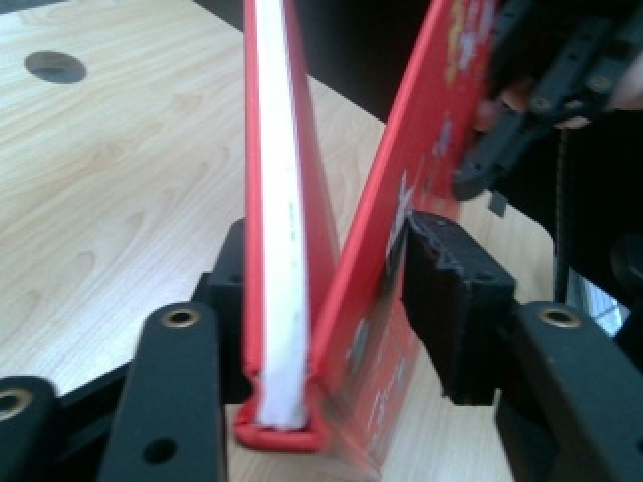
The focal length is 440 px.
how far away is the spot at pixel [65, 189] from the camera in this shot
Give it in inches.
11.9 inches

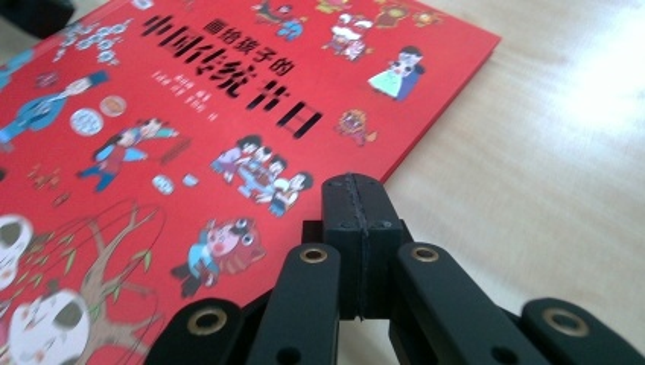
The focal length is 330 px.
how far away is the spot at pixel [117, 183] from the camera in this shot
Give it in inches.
5.4 inches

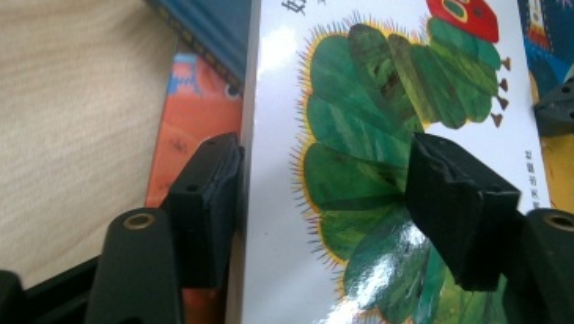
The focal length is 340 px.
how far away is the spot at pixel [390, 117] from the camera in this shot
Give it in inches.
4.0 inches

